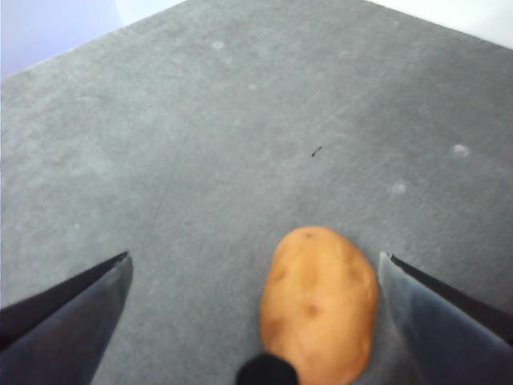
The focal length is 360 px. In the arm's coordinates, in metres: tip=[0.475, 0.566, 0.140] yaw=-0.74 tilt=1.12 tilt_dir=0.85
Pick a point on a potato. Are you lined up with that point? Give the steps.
Potato: at (320, 305)
Where the gripper would land if it went straight down: (264, 340)
Error right in the image ~ 0.027 m
Error up in the image ~ 0.010 m
Image right, in the arm's axes = (cos(yaw), sin(yaw)) = (cos(-0.74), sin(-0.74)) = (0.738, -0.674)
Image up, in the arm's axes = (-sin(yaw), cos(yaw)) = (0.674, 0.738)
Move = error right * image right + error up * image up = 0.027 * (0.738, -0.674) + 0.010 * (0.674, 0.738) = (0.027, -0.011) m
Target = tip + move = (0.475, 0.566) + (0.027, -0.011) = (0.502, 0.555) m
Length of the move = sqrt(0.027**2 + (-0.011)**2) = 0.029 m
Lined up (within 0.02 m)? 0.029 >= 0.02, so no
